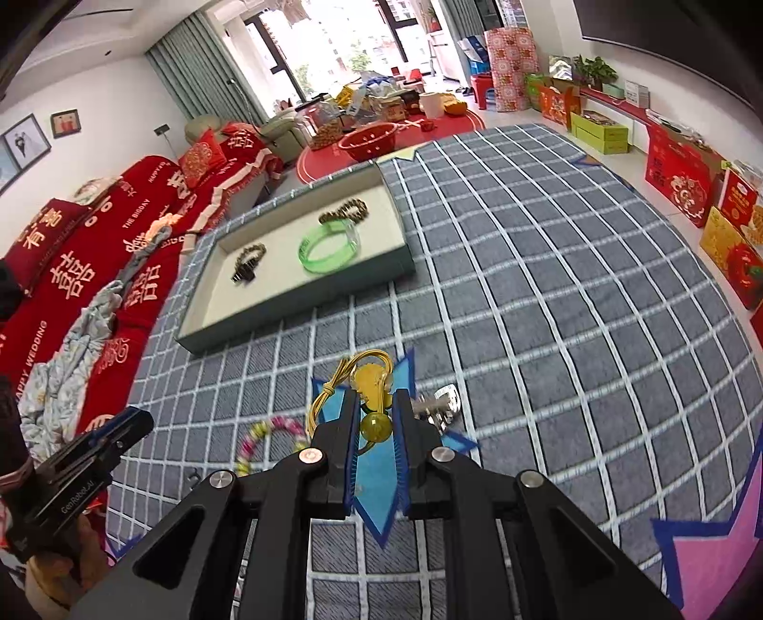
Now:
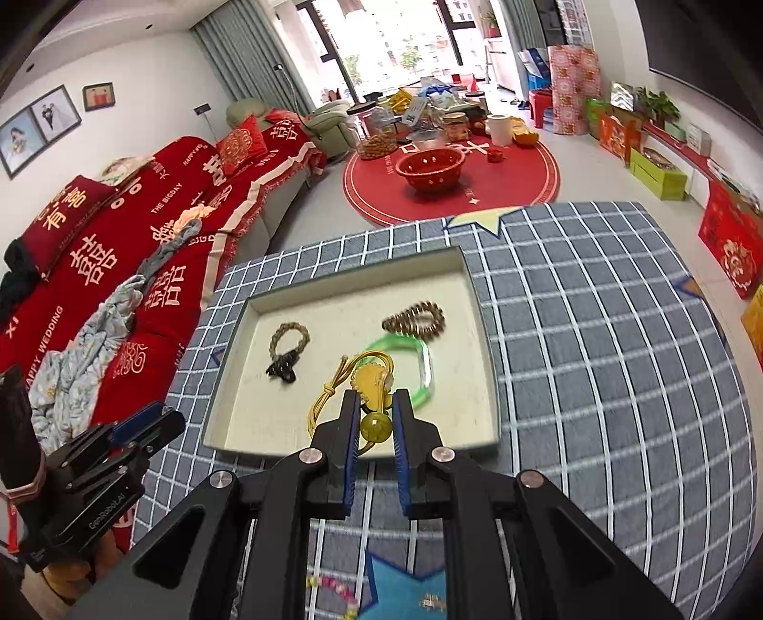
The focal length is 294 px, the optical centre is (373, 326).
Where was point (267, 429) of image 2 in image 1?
hidden
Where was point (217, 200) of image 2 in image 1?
[184, 209]
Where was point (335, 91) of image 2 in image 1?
[287, 101]
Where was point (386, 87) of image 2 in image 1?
[336, 91]
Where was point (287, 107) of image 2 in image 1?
[242, 120]
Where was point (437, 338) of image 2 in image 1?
[361, 221]
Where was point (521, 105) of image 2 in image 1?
[466, 92]
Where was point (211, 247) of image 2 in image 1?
[182, 247]
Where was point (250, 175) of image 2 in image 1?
[212, 183]
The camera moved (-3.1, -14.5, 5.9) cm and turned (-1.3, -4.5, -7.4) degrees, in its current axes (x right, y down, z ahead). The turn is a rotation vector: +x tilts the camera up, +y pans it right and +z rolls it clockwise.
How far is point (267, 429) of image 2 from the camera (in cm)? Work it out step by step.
In image 1: hidden, so can't triangulate
Depth ≈ 28.2 cm
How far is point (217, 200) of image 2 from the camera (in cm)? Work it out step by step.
In image 1: (184, 209)
Lens distortion: too large to triangulate
Depth ≈ 136.5 cm
